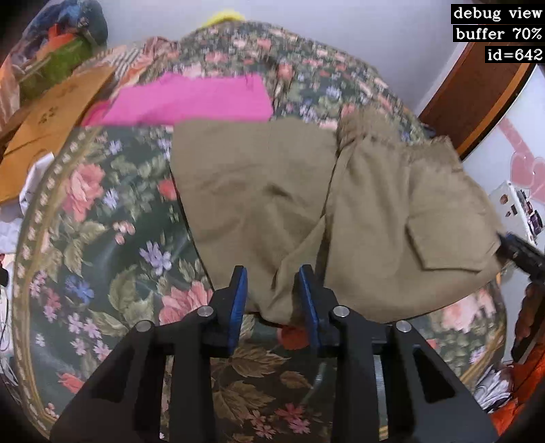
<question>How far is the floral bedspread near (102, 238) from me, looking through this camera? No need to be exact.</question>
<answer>12 cm</answer>
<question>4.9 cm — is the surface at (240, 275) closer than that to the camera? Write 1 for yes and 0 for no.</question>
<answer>0</answer>
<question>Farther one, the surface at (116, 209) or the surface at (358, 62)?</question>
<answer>the surface at (358, 62)</answer>
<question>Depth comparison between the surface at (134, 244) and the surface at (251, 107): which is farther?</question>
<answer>the surface at (251, 107)</answer>
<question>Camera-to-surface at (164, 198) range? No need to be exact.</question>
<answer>16 cm</answer>
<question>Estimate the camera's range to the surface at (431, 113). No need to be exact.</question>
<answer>156 cm</answer>
